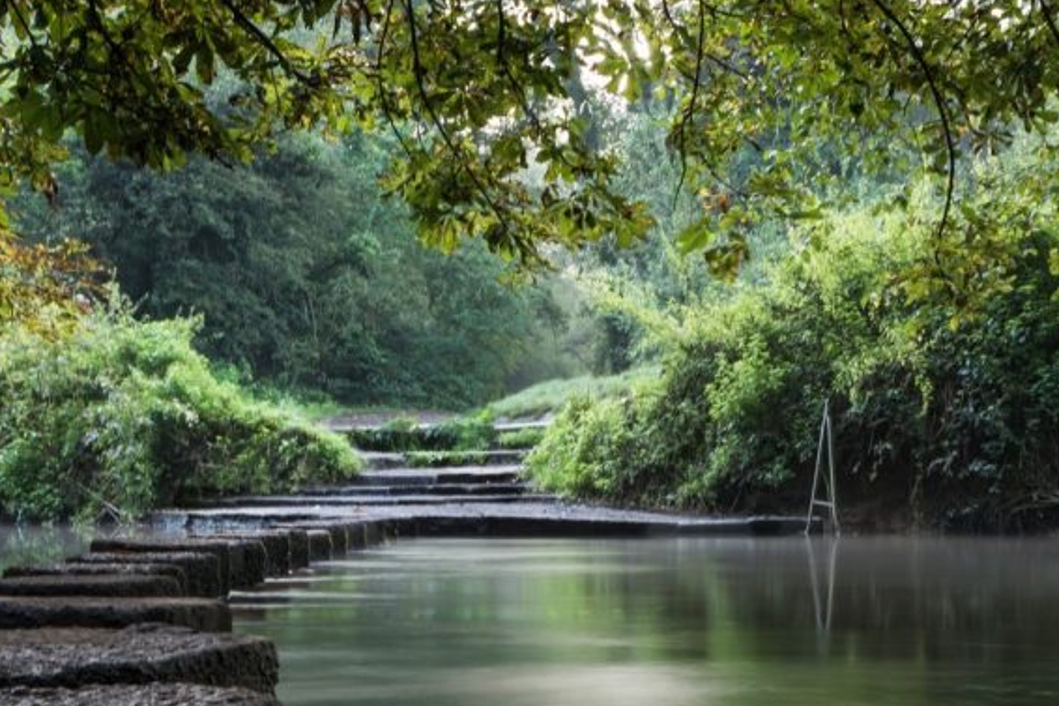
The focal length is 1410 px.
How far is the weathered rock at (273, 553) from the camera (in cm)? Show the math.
Edge pixels: (269, 531), (283, 575)
Actual size: about 29.2 cm
Size in the image = sqrt((283 - 269)^2 + (575 - 531)^2) = 46 px
Distance from the camera = focal length * actual size / size in the image = 1410 * 29.2 / 46 = 895.0 cm
